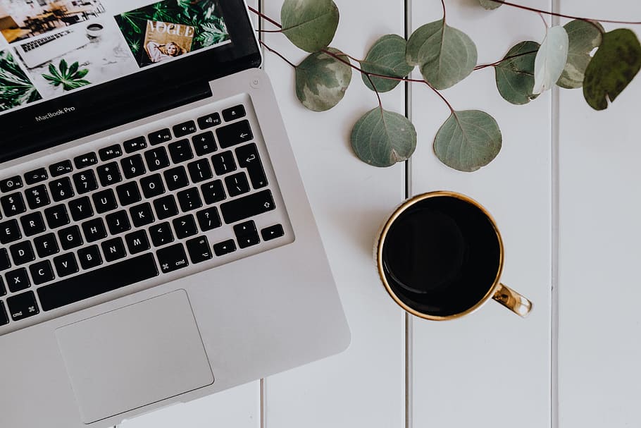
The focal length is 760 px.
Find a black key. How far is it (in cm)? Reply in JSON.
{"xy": [98, 281], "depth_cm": 55.8}
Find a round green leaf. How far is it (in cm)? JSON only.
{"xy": [468, 140], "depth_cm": 59.7}
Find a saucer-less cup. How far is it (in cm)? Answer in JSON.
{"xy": [444, 257], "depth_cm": 59.9}
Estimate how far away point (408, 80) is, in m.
0.593
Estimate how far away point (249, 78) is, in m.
0.558
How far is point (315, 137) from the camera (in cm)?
60.7
